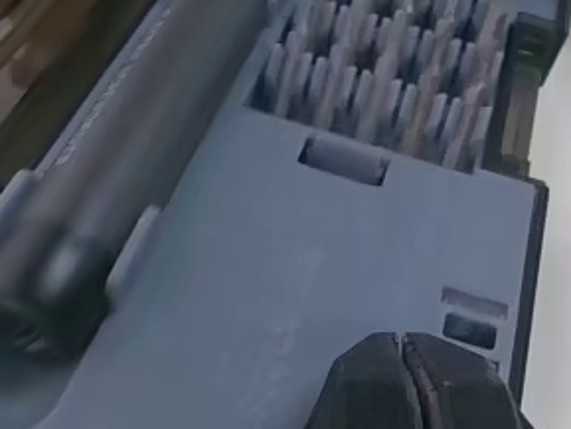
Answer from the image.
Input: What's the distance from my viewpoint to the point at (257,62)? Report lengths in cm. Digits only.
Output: 14.4
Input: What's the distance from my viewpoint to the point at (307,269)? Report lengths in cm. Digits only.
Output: 11.2
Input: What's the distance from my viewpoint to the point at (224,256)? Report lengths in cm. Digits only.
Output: 11.2
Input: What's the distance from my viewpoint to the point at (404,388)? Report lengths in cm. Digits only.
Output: 7.5
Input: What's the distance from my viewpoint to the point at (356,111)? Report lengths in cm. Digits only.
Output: 14.1
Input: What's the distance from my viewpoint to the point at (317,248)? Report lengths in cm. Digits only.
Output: 11.6
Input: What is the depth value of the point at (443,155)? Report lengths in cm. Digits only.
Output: 13.5
